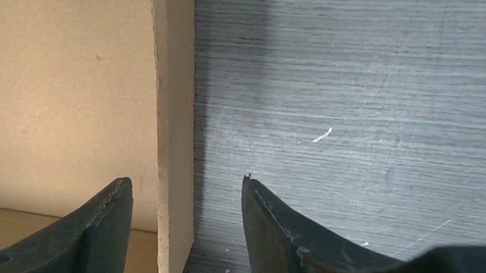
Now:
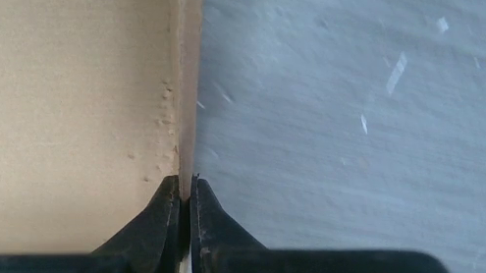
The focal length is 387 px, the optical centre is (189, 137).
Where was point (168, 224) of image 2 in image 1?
on the gripper
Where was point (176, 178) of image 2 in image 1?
on the gripper
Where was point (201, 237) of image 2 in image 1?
on the gripper
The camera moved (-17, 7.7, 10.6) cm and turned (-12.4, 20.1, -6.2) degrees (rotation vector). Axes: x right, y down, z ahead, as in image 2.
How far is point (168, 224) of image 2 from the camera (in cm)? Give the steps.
Same point in image 1: it moves with the camera, so can't triangulate
Estimated depth ≈ 9.8 cm
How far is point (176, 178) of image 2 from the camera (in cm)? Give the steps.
Same point in image 1: it moves with the camera, so can't triangulate
Estimated depth ≈ 14.5 cm
